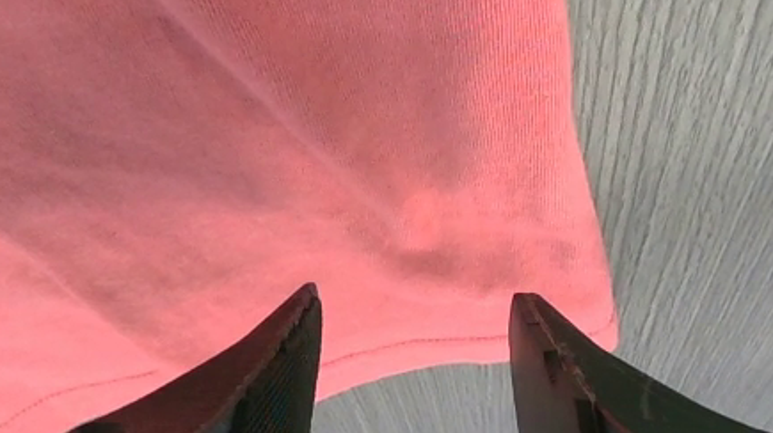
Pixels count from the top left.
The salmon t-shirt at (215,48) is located 6.5 cm from the end effector's fingertips.
